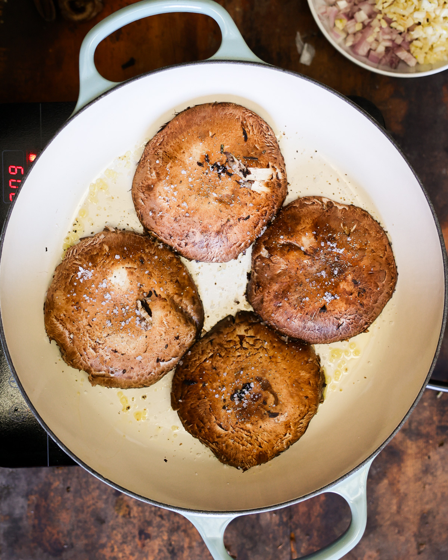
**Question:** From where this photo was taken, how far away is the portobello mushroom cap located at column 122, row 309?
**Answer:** About 12.5 inches from the camera.

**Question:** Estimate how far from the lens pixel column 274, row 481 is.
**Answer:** The depth is 13.7 inches.

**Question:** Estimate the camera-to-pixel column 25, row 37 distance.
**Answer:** Estimated at 14.0 inches.

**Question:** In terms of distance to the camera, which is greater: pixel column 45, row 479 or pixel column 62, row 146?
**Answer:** It's pixel column 45, row 479.

